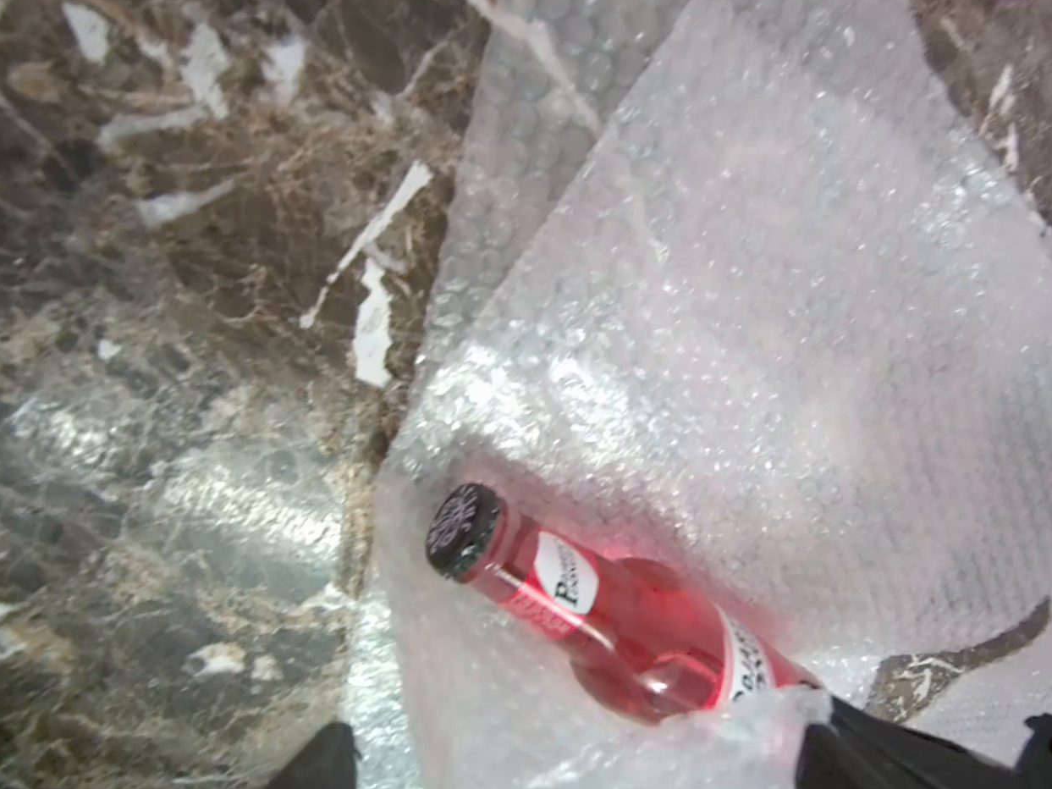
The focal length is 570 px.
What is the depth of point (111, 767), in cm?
17.8
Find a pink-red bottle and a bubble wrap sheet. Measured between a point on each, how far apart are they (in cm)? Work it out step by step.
Pink-red bottle: at (663, 659), depth ≈ 19.5 cm
Bubble wrap sheet: at (775, 373), depth ≈ 24.2 cm
Difference in the image plane ≈ 11.1 cm
Depth difference = 24.2 - 19.5 = 4.7 cm
Total distance = √(difference in the image plane² + depth difference²) = √(11.1² + 4.7²) = 12.1 cm
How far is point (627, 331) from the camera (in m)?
0.207
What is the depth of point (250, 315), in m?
0.157
